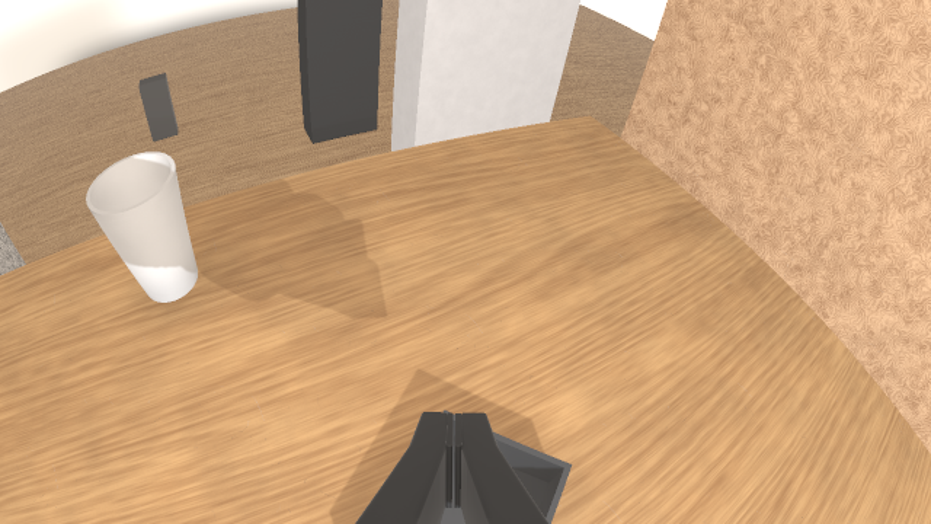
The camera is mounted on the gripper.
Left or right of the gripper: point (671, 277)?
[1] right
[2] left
[1]
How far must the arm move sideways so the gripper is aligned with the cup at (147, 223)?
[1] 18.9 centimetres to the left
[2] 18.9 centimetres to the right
[1]
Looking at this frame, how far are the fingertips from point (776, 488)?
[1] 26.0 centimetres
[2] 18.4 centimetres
[1]
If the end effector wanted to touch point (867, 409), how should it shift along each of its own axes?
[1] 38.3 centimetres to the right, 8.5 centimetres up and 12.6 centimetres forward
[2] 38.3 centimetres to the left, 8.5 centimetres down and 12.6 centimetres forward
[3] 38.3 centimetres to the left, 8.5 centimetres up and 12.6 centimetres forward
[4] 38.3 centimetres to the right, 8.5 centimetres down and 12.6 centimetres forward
[4]
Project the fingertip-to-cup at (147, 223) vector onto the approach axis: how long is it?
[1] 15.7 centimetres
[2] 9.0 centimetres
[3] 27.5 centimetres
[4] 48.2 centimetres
[2]
